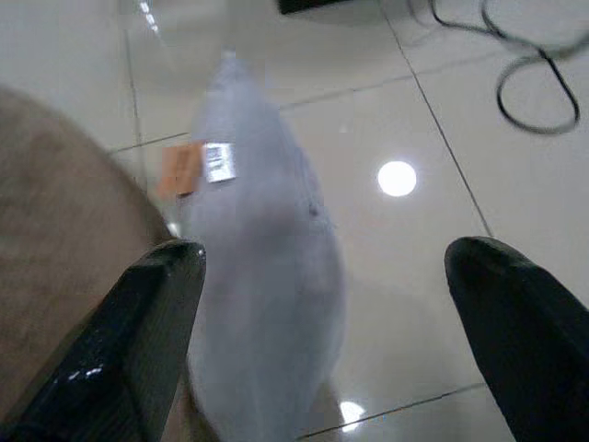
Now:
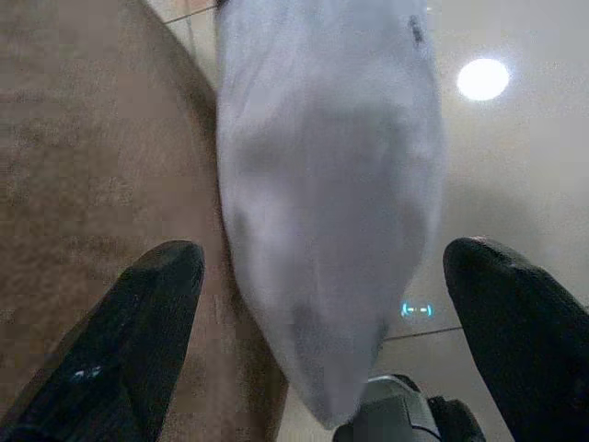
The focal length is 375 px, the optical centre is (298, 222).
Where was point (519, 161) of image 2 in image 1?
[416, 267]
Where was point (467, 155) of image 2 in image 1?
[375, 263]
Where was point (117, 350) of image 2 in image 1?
on the gripper
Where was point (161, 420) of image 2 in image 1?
on the gripper
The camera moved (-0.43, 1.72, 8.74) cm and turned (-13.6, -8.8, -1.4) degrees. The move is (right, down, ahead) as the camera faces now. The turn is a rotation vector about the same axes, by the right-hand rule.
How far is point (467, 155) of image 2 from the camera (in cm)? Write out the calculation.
In image 1: (375, 263)
Lens distortion: small
Without the rotation = (375, 263) rotated by (13.6, 8.8, 1.4) degrees = (438, 176)
Shift in x = 438 - 467 = -29 px
Pixels from centre = 438 - 298 = 140 px
Depth = (focal length · move right - pixels from centre · move ahead) / shift = (375 · (-0.43) - 140 · 8.74) / (-29) = (-161.25 - 1223.6) / (-29) = -1384.85 / (-29) = 47.8 cm
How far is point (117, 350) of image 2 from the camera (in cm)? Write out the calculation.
In image 1: it moves with the camera, so can't triangulate
Estimated depth ≈ 6.0 cm
